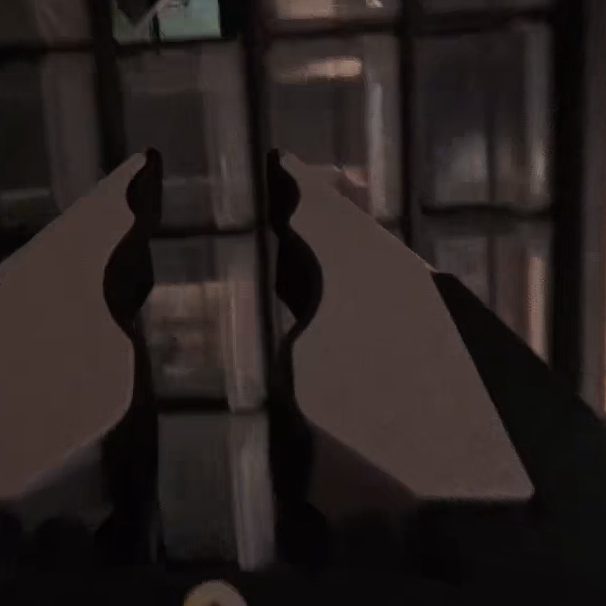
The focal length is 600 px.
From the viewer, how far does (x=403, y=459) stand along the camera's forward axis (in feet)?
0.240

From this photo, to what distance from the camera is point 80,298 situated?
87mm

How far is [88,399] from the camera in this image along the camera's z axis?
0.074 meters

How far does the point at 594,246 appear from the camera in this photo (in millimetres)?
194

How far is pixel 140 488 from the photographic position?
0.667 feet

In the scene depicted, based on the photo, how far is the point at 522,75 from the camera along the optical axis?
0.596 ft

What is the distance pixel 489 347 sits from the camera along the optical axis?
0.287 feet

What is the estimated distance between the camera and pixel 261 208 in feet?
0.611

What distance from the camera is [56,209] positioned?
6.88 inches
